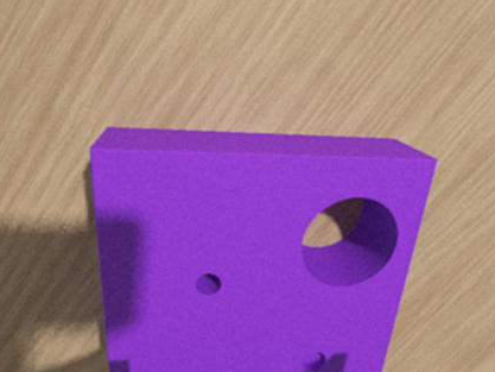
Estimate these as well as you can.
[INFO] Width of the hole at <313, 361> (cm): 1
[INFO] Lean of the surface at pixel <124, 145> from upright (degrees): 2
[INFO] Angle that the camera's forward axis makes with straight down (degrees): 22
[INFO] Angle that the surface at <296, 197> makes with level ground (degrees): 0
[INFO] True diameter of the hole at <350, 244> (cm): 3
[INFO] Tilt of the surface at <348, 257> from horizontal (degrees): 90
